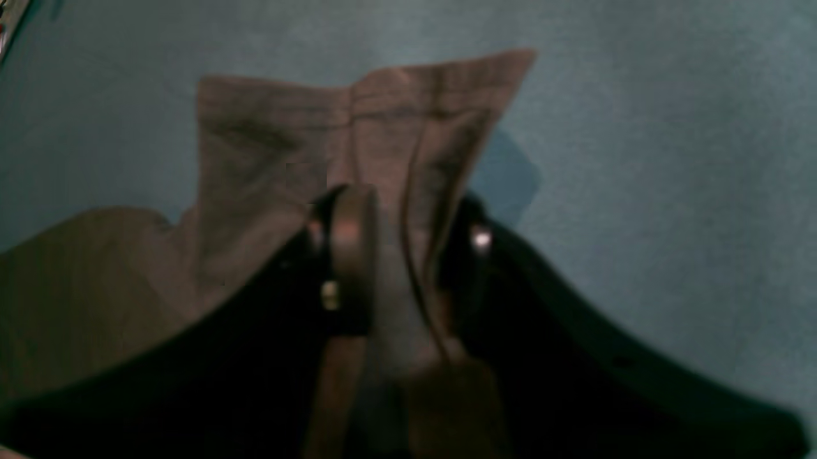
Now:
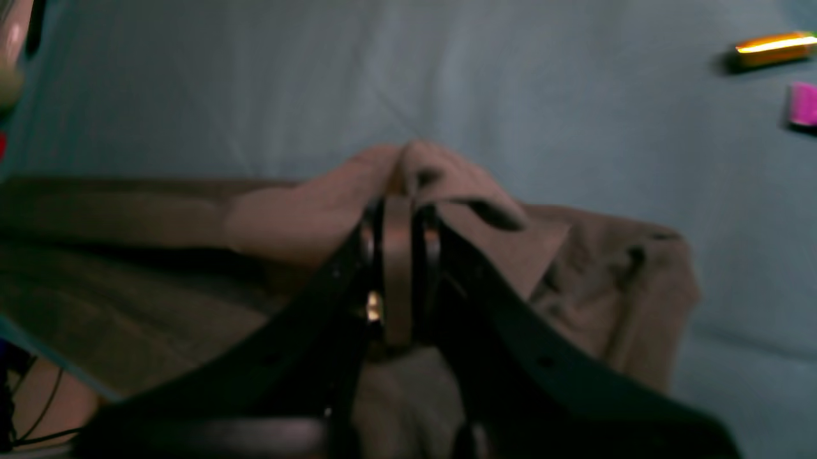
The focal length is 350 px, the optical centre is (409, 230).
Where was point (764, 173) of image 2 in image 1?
out of view
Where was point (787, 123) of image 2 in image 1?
out of view
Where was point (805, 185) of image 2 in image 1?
out of view
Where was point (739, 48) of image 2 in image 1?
out of view
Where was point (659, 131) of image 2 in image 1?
out of view
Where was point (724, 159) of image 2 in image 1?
out of view
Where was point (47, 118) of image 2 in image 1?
out of view
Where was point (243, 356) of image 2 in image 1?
on the gripper
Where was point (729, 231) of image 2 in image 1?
out of view
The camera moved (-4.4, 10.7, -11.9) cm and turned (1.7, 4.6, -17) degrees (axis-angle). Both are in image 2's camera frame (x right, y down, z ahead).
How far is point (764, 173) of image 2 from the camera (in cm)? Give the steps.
Match in image 1: out of view, so can't triangulate
Estimated depth: about 17.1 cm
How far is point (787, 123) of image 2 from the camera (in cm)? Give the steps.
Match in image 1: out of view, so can't triangulate
Estimated depth: about 17.0 cm
